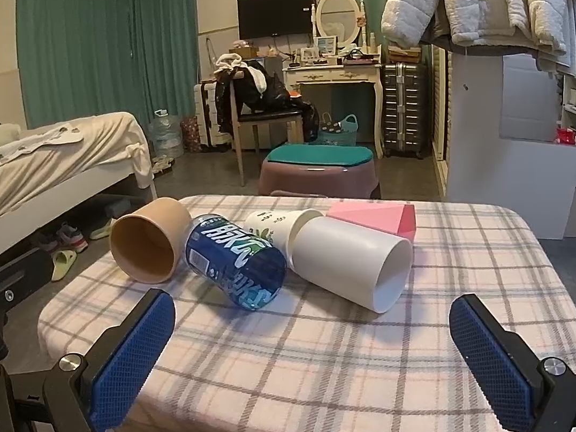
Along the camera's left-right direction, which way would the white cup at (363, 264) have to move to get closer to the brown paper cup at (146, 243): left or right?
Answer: left
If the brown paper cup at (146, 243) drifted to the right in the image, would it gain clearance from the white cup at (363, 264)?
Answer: no
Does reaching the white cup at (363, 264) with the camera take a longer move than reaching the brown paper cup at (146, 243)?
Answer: no
